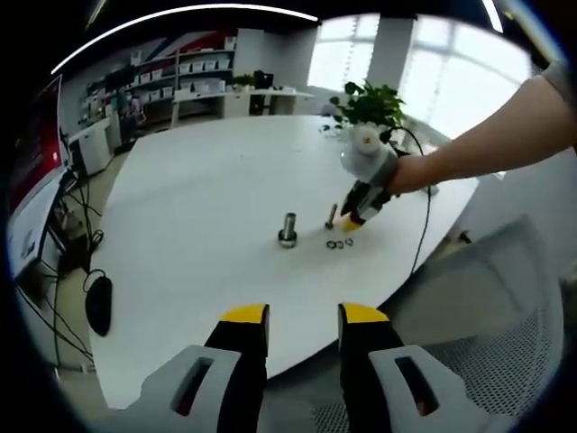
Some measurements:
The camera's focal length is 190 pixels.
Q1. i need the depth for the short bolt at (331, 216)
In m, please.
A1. 0.389 m.

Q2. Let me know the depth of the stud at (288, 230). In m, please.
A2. 0.330 m.

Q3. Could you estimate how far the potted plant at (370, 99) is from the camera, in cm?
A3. 79.4 cm.

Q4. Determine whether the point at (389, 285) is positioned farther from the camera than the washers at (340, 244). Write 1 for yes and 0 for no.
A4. 0

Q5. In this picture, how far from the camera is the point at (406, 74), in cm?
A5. 180.4 cm.

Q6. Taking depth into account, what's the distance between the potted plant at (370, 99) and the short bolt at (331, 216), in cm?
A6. 79.0 cm.

